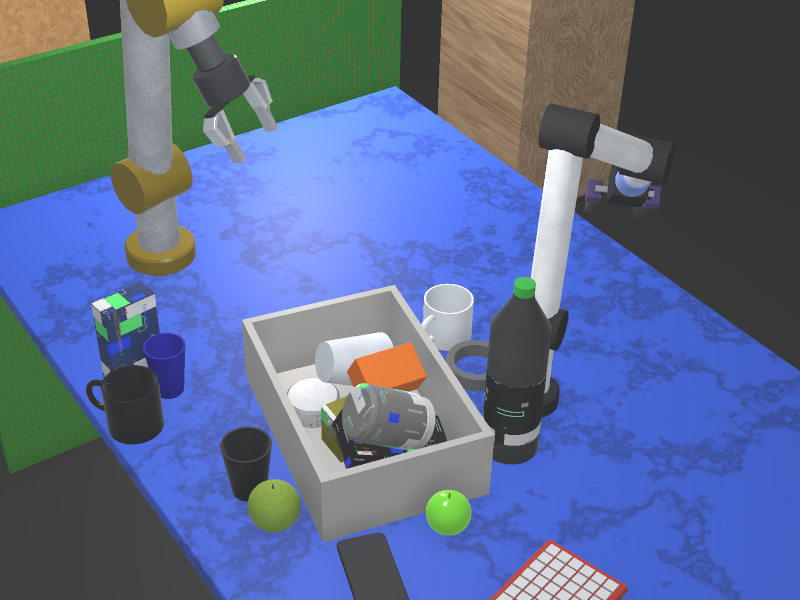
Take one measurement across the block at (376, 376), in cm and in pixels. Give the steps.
Physical size ≈ 10.7 cm
Edges: (352, 384), (420, 363)
Size in the image = √((420 - 352)² + (384 - 363)²) = 71 px
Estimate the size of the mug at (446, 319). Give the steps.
Physical size ≈ 11.5 cm
Edges: (444, 350), (449, 284)
Size in the image = √((449 - 444)² + (350 - 284)²) = 66 px
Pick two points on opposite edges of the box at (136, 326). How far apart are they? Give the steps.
Physical size ≈ 9.8 cm
Edges: (96, 333), (158, 323)
Size in the image = √((158 - 96)² + (333 - 323)²) = 63 px
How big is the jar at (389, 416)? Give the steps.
Physical size ≈ 13.1 cm
Edges: (343, 409), (434, 424)
Size in the image = √((434 - 343)² + (424 - 409)²) = 92 px
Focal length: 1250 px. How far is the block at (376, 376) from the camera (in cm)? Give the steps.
Depth = focal length × physical size / size in the image = 1250 × 10.7 / 71 = 188.4 cm
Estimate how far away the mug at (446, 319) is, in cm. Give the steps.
Depth = focal length × physical size / size in the image = 1250 × 11.5 / 66 = 217.8 cm
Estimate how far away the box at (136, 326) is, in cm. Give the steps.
Depth = focal length × physical size / size in the image = 1250 × 9.8 / 63 = 194.4 cm
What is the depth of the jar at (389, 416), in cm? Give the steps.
Depth = focal length × physical size / size in the image = 1250 × 13.1 / 92 = 178.0 cm
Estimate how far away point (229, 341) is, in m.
2.114
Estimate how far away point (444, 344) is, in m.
2.097
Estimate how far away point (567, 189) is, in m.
1.765
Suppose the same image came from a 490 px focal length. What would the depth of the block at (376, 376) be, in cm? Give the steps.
Depth = focal length × physical size / size in the image = 490 × 10.7 / 71 = 73.8 cm
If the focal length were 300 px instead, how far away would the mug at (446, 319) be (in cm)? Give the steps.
Depth = focal length × physical size / size in the image = 300 × 11.5 / 66 = 52.3 cm
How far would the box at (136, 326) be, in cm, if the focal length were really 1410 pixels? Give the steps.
Depth = focal length × physical size / size in the image = 1410 × 9.8 / 63 = 219.3 cm
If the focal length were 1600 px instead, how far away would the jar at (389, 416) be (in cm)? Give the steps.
Depth = focal length × physical size / size in the image = 1600 × 13.1 / 92 = 227.8 cm
